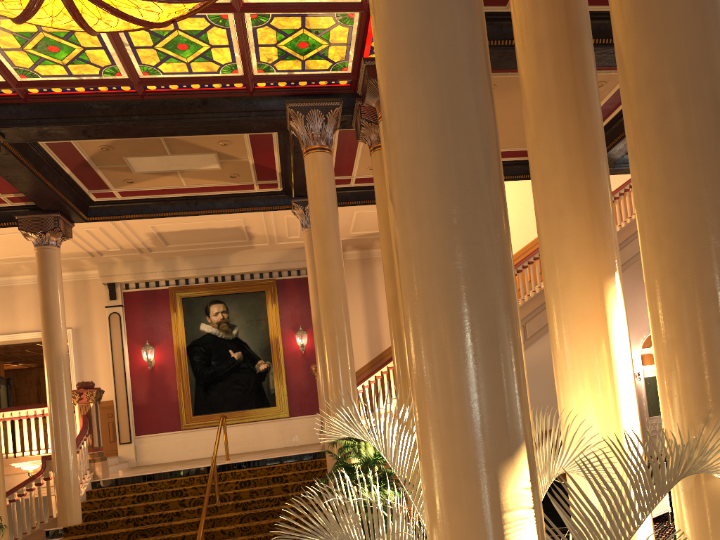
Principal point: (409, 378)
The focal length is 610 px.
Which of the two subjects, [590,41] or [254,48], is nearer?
[590,41]

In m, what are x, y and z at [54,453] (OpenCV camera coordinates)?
(-5.53, 1.16, 9.59)

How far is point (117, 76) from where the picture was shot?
22.3ft

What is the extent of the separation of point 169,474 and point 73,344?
5.76 meters

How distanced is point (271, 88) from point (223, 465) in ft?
21.2

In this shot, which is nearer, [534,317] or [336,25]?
[336,25]

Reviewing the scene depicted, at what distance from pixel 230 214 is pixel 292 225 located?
1.48m

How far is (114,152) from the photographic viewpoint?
858 centimetres

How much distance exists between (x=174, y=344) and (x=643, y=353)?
490 inches

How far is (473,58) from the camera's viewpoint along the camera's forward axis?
1.76m

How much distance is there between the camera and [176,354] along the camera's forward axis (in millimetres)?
14652

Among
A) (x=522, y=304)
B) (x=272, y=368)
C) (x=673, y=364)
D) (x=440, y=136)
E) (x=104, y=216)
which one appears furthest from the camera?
(x=272, y=368)

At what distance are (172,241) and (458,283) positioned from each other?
13.0 metres

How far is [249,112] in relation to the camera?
295 inches

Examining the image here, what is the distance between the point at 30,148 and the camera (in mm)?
8045

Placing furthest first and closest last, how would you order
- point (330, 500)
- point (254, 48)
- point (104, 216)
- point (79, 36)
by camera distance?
point (104, 216)
point (254, 48)
point (79, 36)
point (330, 500)

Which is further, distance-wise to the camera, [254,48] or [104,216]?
[104,216]

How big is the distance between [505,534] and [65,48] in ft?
23.0

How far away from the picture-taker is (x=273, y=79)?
7.16 meters

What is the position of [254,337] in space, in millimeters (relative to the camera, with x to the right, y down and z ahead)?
(-3777, -1008, 15007)

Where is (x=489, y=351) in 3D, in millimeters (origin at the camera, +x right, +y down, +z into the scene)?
(225, -75, 1693)

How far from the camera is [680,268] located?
74.3 inches

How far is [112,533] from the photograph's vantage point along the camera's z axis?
931 centimetres
